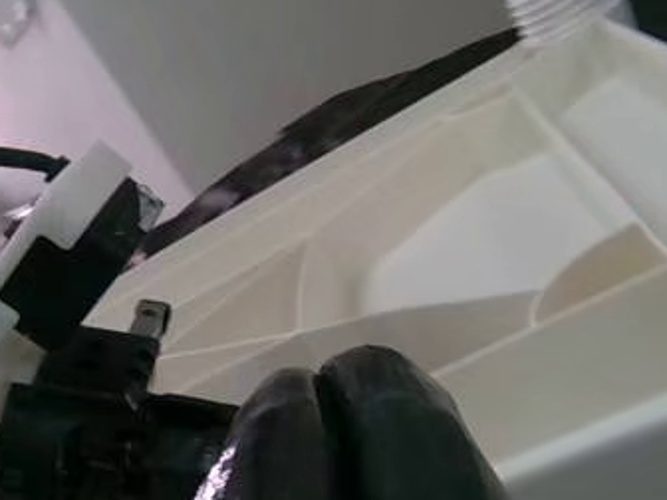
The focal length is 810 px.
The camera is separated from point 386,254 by 16.3 inches.
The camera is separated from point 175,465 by 8.9 inches.
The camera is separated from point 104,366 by 9.1 inches.
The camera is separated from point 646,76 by 13.7 inches.
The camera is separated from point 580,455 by 6.9 inches.
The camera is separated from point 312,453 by 2.7 inches.
